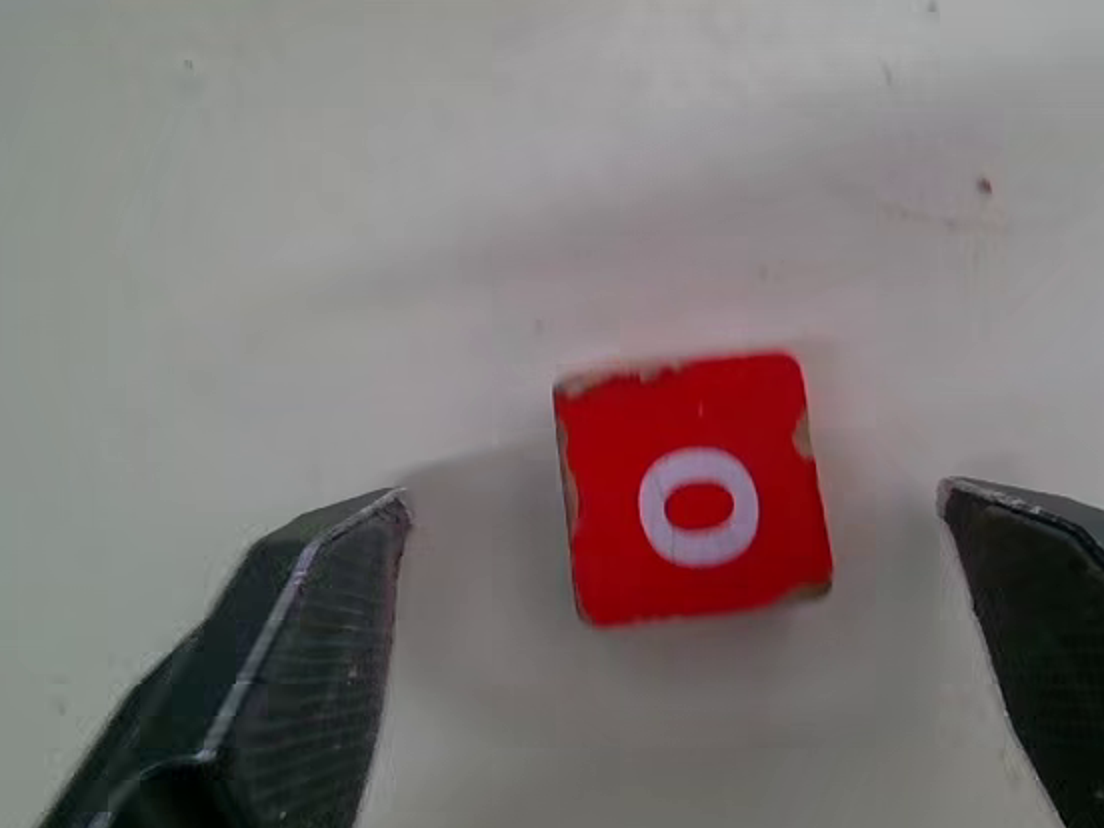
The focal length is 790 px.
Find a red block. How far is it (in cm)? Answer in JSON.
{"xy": [689, 469], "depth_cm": 9.4}
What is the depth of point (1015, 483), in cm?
10.3
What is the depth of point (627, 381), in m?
0.10
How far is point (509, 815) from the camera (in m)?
0.09
